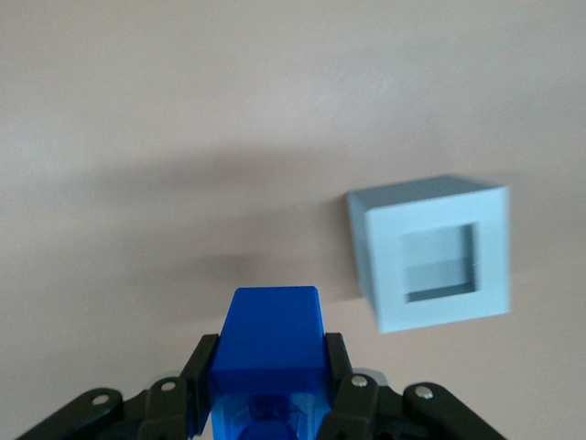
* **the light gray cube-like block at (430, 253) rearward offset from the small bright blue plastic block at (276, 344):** 11 centimeters
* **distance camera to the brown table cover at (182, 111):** 29 centimeters
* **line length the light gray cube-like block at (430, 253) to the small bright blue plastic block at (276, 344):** 15 centimeters
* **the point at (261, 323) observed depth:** 15 centimeters
